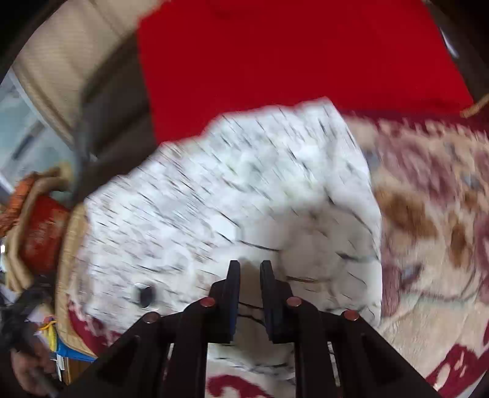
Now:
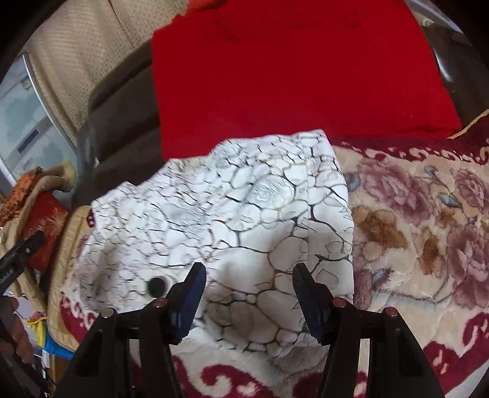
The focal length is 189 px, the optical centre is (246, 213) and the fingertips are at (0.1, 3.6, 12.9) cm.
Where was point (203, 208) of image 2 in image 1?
[201, 199]
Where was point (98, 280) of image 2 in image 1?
[93, 284]
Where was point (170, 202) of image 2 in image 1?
[163, 194]
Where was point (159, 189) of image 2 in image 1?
[152, 179]
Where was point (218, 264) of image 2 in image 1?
[215, 267]
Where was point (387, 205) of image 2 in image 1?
[411, 188]
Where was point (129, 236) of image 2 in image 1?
[120, 234]
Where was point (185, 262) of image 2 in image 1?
[177, 264]
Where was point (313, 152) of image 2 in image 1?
[324, 127]
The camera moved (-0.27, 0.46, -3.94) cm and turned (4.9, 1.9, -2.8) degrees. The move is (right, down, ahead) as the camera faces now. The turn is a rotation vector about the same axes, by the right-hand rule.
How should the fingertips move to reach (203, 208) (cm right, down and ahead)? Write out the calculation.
Same point in image 1: (201, 199)
Lens distortion: small
Without the rotation = (201, 199) rotated by (-4.9, -1.9, 2.8) degrees = (195, 213)
Parallax in x = 195 - 203 = -8 px, too small to triangulate
Estimated depth ≈ 26.1 cm
Right of the camera ≈ -6.1 cm
Down from the camera ≈ -0.6 cm
From the fingertips = (right, down, depth) - fingertips = (-6.1, -0.6, 26.1) - (0.1, 3.6, 12.9) = (-6.2, -4.2, 13.2) cm
Between the fingers? no
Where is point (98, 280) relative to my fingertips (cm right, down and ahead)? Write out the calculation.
Same point in image 1: (93, 284)
Lens distortion: too large to triangulate
Estimated depth ≈ 21.5 cm
Right of the camera ≈ -23.4 cm
Down from the camera ≈ 10.6 cm
From the fingertips = (right, down, depth) - fingertips = (-23.4, 10.6, 21.5) - (0.1, 3.6, 12.9) = (-23.5, 7.0, 8.6) cm
Between the fingers? no
